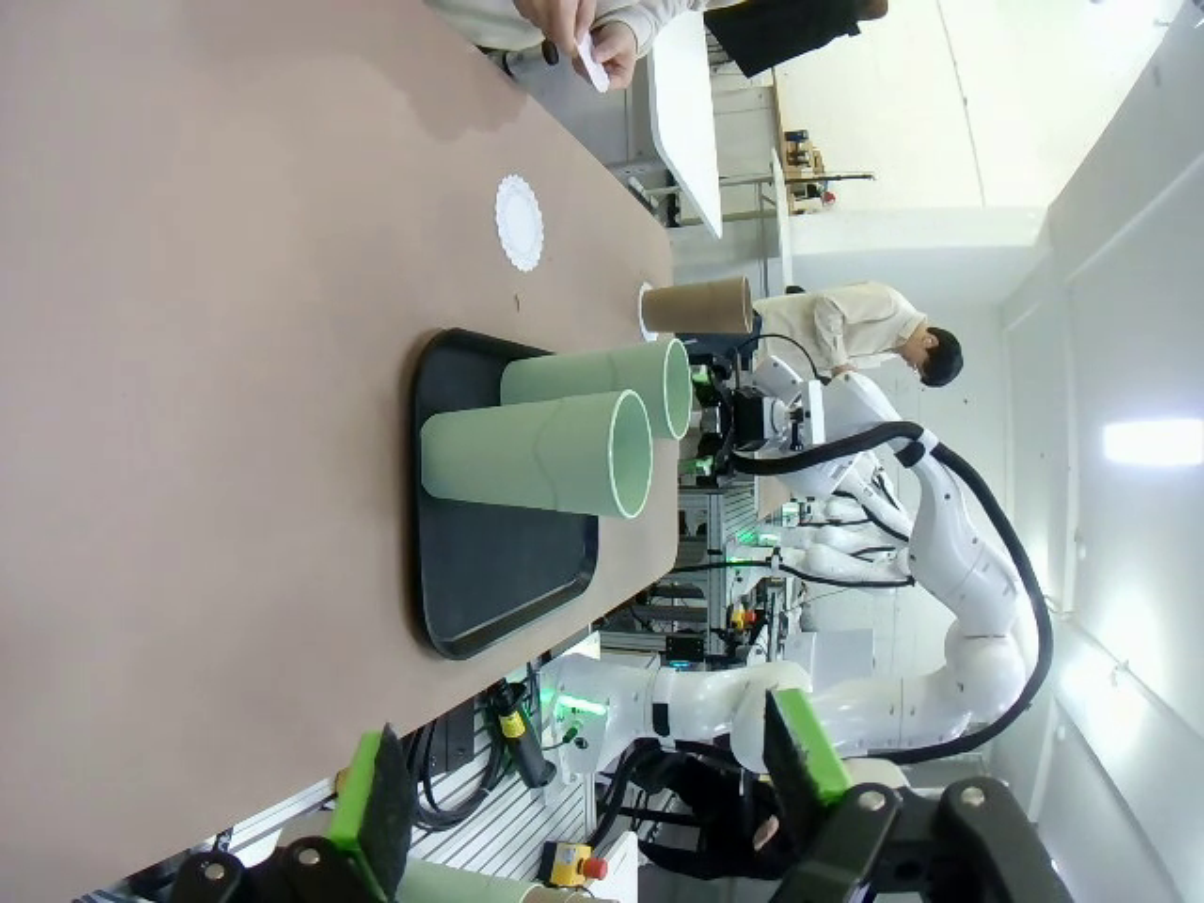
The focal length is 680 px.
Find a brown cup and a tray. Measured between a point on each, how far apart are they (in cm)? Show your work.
Brown cup: at (698, 303), depth ≈ 97.2 cm
Tray: at (493, 548), depth ≈ 60.7 cm
Difference across the image ≈ 39.7 cm
Depth difference = 97.2 - 60.7 = 36.5 cm
Total distance = √(difference across the image² + depth difference²) = √(39.7² + 36.5²) = 53.9 cm
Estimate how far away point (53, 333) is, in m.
0.227
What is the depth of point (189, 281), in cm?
29.7
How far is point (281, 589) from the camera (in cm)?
37.0
